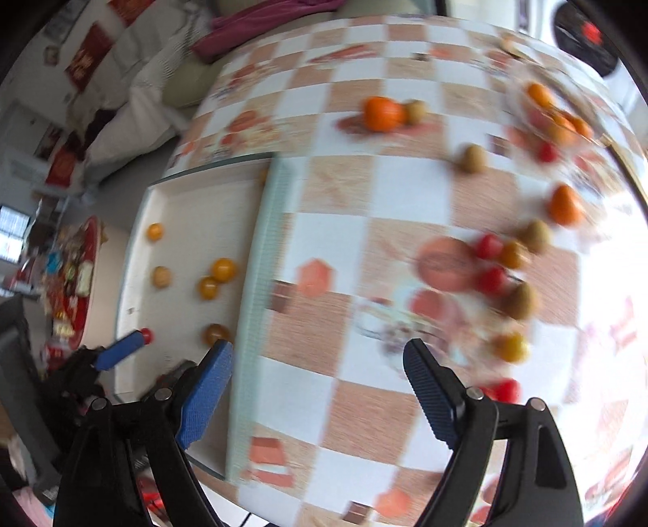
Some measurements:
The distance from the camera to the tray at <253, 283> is 177 millimeters.
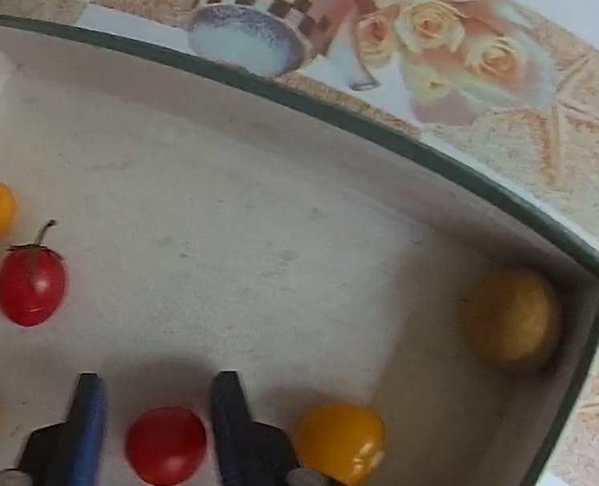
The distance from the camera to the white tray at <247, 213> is 137 millimeters.
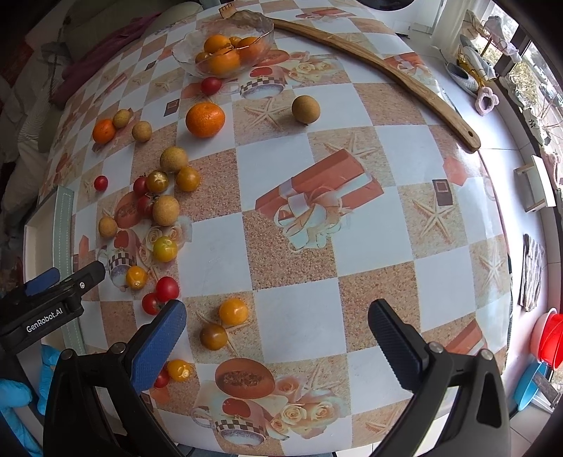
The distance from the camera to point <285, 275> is 164 millimeters.
